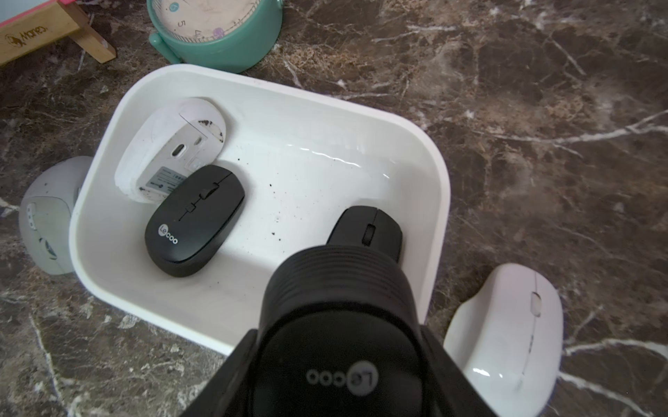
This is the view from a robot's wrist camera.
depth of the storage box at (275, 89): 17 cm
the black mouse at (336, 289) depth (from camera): 7 cm
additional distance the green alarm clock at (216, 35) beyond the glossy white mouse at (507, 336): 5 cm
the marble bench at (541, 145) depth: 21 cm
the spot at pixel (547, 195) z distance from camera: 20 cm
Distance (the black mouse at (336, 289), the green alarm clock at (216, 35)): 24 cm
